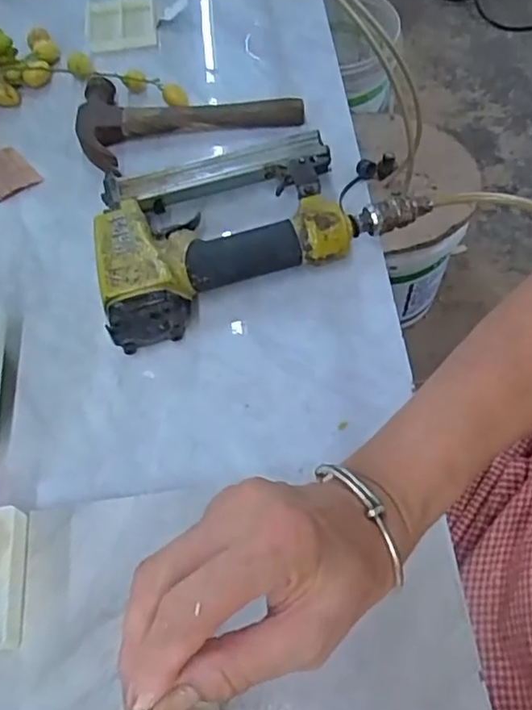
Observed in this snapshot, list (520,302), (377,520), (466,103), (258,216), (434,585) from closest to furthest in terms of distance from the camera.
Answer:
(377,520)
(520,302)
(434,585)
(258,216)
(466,103)

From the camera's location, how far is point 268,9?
611 millimetres

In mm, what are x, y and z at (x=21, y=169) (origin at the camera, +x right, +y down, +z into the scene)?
(-204, -155, 518)

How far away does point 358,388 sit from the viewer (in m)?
0.399

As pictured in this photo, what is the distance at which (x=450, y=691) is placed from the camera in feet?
1.008

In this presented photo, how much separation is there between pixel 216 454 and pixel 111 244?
0.154 meters

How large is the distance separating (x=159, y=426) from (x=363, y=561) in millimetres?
200

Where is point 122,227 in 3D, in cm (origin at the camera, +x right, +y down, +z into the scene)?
(-9.8, -8.7, 42.1)

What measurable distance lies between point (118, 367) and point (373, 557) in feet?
0.789

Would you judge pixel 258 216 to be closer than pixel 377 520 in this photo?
No

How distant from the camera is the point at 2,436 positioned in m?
0.401

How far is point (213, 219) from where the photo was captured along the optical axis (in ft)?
1.567

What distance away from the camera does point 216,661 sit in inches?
8.73

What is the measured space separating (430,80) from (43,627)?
1.562 meters

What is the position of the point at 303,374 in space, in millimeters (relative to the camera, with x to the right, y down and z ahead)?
(25, 13, 409)

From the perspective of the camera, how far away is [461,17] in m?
1.669

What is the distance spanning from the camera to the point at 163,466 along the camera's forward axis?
38.7cm

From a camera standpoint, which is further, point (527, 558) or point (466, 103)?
point (466, 103)

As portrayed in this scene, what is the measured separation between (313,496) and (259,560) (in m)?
0.042

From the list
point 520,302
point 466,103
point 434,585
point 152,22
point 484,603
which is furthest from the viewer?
point 466,103

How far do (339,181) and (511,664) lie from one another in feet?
1.134

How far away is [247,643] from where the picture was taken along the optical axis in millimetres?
226

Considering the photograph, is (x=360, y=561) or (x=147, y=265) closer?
(x=360, y=561)
